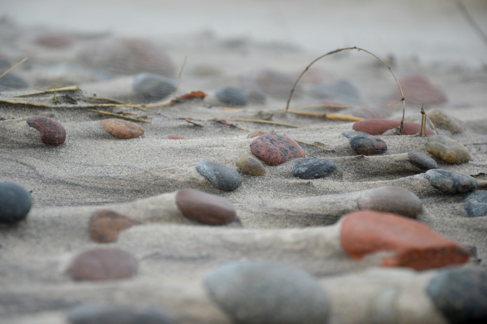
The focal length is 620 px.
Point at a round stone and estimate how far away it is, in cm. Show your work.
Location: (103, 265)
Edges: (68, 267), (138, 263)
Size in the image = √((138 − 68)² + (267 − 263)²) = 70 px
Real size ≈ 3.5 cm
Distance from the camera = focal length × real size / size in the image = 620 × 3.5 / 70 = 31.0 cm
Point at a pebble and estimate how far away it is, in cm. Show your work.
Location: (398, 240)
Edges: (341, 227), (468, 257)
Size in the image = √((468 − 341)² + (257 − 227)²) = 130 px
Real size ≈ 6.8 cm
Distance from the camera = focal length × real size / size in the image = 620 × 6.8 / 130 = 32.4 cm
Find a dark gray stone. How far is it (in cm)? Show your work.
Location: (450, 181)
Edges: (424, 175), (476, 186)
Size in the image = √((476 − 424)² + (186 − 175)²) = 53 px
Real size ≈ 3.7 cm
Distance from the camera = focal length × real size / size in the image = 620 × 3.7 / 53 = 43.3 cm
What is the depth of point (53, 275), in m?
0.303
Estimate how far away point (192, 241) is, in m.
0.343
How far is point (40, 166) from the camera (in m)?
0.458
